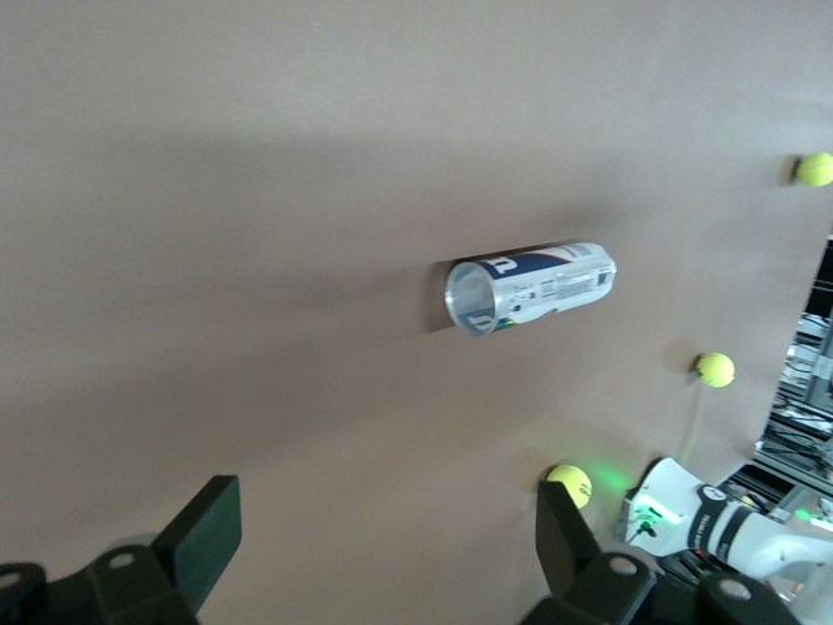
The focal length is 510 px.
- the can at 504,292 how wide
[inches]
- 2.7 inches
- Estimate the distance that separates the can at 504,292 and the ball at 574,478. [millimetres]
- 406 millimetres
